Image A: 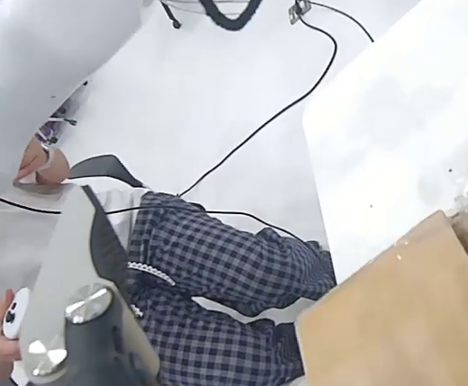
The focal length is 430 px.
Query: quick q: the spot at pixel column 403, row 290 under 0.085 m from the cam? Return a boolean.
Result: False
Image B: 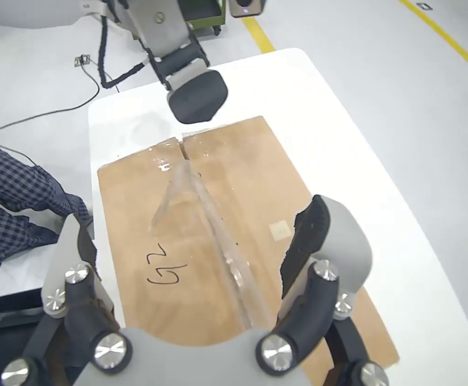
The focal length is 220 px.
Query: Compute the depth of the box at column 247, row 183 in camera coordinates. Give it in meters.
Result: It's 0.269 m away.
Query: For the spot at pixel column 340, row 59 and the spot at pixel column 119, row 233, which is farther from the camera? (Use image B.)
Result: I think the spot at pixel column 340, row 59.
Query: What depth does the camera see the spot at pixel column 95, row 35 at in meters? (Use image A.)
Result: Estimated at 0.331 m.
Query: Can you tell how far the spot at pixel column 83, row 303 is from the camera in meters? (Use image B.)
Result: Estimated at 0.063 m.
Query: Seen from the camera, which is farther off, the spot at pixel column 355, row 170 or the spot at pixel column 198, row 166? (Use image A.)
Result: The spot at pixel column 198, row 166 is more distant.
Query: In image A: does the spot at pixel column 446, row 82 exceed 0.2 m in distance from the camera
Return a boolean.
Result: True
